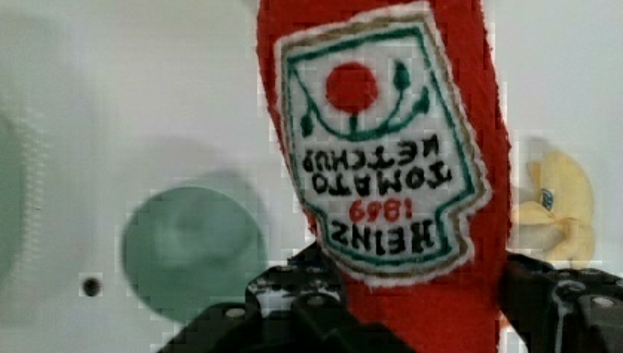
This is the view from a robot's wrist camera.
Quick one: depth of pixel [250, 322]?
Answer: 10.1 cm
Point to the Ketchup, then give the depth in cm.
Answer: [390, 148], 12.2 cm
